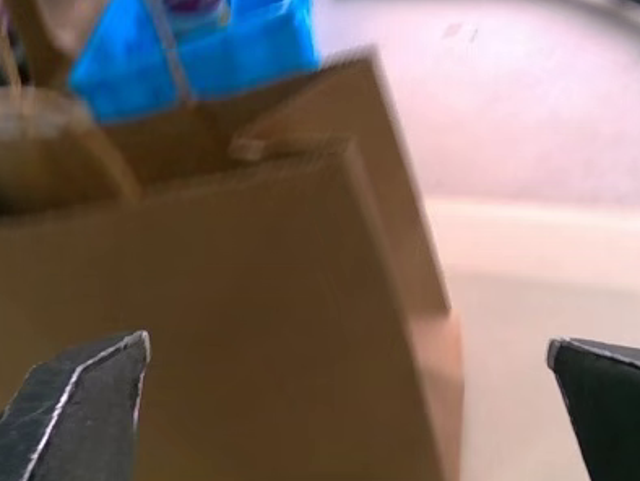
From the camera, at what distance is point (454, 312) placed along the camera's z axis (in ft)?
0.921

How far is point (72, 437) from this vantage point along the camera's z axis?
0.068m

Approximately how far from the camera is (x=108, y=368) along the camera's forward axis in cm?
8.2

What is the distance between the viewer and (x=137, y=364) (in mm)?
95

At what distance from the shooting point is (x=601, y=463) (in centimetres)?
8.9

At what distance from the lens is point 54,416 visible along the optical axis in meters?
0.066

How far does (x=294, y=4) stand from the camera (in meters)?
0.469

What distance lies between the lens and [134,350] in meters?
0.095

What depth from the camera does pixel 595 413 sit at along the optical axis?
9.2 cm
